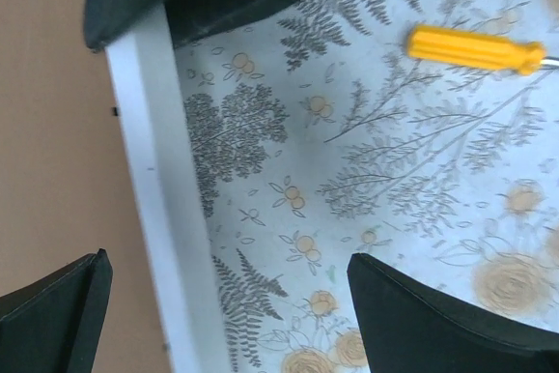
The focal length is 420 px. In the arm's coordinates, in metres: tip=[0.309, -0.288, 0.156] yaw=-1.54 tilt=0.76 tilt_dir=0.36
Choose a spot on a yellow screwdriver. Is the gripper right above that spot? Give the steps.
Yellow screwdriver: at (473, 50)
Where the gripper would land: (296, 198)
Gap right in the picture ≈ 0.098 m
Gap up in the picture ≈ 0.089 m
Picture right, in the arm's axes = (cos(yaw), sin(yaw)) = (cos(-1.54), sin(-1.54)) = (0.031, -1.000)
Picture up, in the arm's axes = (-sin(yaw), cos(yaw)) = (1.000, 0.031)
Move = gap right * picture right + gap up * picture up = 0.098 * (0.031, -1.000) + 0.089 * (1.000, 0.031) = (0.092, -0.095) m
Target = tip + move = (0.309, -0.288) + (0.092, -0.095) = (0.401, -0.383) m
Distance to move = sqrt(0.092^2 + (-0.095)^2) = 0.132 m
Lined up (within 0.02 m)? 0.132 >= 0.02, so no
